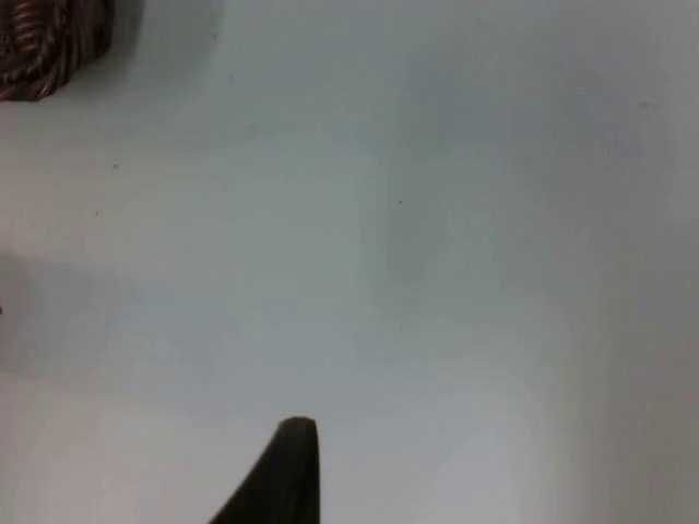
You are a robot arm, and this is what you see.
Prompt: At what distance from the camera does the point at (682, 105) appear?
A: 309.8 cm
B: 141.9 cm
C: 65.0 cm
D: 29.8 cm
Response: D: 29.8 cm

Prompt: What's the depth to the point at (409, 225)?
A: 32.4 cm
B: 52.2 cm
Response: A: 32.4 cm

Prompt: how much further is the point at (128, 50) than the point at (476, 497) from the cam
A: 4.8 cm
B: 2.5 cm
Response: A: 4.8 cm

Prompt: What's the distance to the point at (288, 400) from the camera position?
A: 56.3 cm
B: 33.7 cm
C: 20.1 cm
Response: B: 33.7 cm

